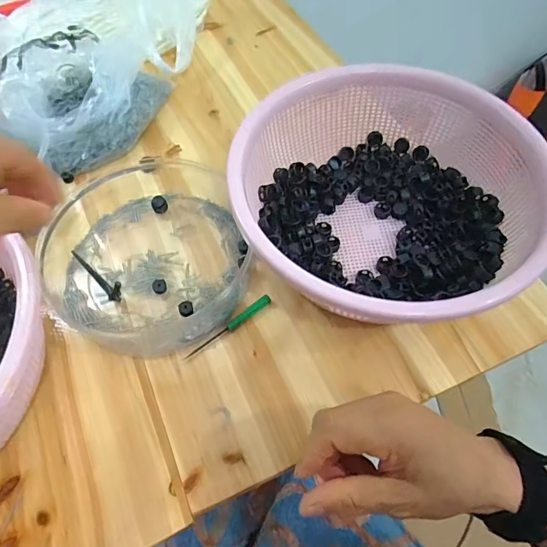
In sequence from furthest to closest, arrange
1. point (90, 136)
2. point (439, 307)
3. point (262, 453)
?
point (90, 136) > point (262, 453) > point (439, 307)

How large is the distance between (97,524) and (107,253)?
9.80 inches

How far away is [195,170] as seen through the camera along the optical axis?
0.514 metres

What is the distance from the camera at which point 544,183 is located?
36.4cm

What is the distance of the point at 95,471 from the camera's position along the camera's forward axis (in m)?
0.345

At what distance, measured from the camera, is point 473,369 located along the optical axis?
379mm

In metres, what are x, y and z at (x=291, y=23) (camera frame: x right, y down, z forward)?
(0.028, -0.397, 0.674)

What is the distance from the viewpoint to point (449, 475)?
248 millimetres

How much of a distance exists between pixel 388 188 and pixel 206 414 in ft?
0.990

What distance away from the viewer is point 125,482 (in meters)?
0.340

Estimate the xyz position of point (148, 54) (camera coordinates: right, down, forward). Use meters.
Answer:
(-0.171, -0.301, 0.583)

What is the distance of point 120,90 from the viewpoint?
51.0 centimetres

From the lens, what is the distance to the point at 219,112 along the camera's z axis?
564 mm

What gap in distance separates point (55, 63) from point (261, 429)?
516 millimetres

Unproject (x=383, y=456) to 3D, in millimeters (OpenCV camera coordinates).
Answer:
(63, 105, 243)

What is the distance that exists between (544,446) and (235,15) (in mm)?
1207

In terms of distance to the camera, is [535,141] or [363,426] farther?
[535,141]

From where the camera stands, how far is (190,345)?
1.294 ft

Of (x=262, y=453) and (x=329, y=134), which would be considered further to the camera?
(x=329, y=134)

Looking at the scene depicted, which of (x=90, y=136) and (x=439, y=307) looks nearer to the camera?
(x=439, y=307)

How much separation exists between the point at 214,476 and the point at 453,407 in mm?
930

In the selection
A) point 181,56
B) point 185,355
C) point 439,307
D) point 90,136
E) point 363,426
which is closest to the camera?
point 363,426

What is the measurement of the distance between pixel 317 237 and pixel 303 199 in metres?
0.049
